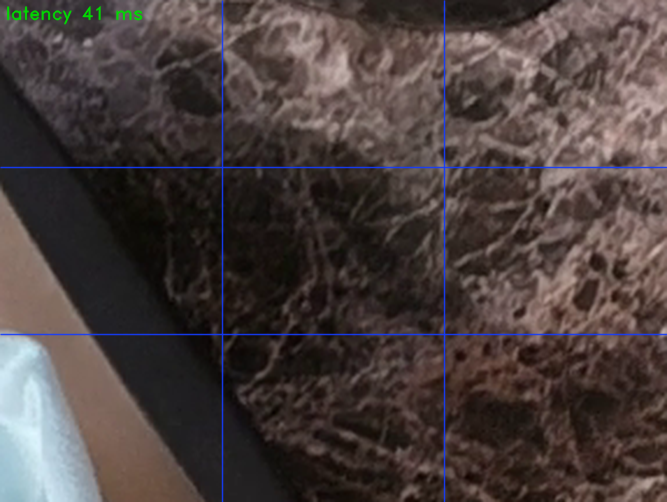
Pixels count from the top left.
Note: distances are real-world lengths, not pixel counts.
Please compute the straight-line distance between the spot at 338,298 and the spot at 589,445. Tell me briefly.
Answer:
About 5.2 cm, straight-line.
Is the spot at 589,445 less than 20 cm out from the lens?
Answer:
yes
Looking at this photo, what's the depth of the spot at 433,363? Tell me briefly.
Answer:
It's about 13.8 cm away.
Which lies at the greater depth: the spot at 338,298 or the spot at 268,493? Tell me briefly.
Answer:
the spot at 338,298
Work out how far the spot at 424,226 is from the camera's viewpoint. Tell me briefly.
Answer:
Around 14.1 cm.
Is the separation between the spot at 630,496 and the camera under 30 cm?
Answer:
yes
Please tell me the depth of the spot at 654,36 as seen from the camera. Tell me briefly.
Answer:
The spot at 654,36 sits about 13.2 cm away.
